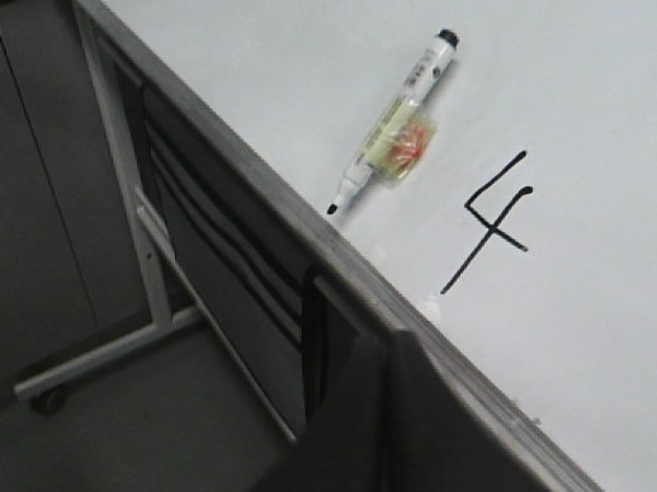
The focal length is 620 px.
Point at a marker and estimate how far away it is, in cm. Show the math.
Pixel: (372, 157)
Opposite edges: (339, 207), (455, 33)
Apparent size = √((455 − 339)² + (207 − 33)²) = 209 px
Physical size ≈ 12.6 cm
Depth = focal length × physical size / apparent size = 620 × 12.6 / 209 = 37.4 cm
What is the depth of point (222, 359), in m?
1.350
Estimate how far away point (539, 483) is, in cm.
6.7
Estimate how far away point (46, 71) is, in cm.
89.1
